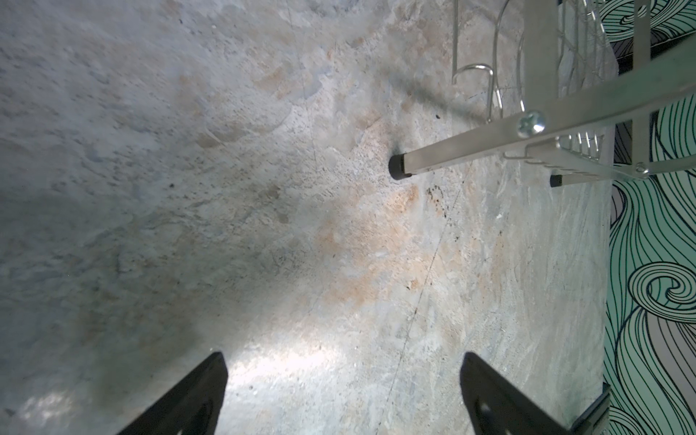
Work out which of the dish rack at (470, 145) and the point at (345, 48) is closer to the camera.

dish rack at (470, 145)

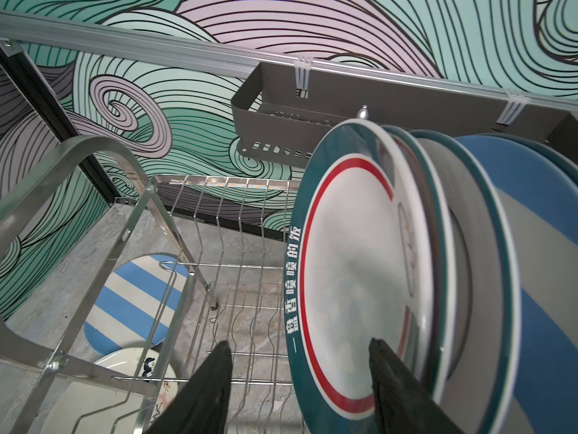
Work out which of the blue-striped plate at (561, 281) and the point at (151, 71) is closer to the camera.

blue-striped plate at (561, 281)

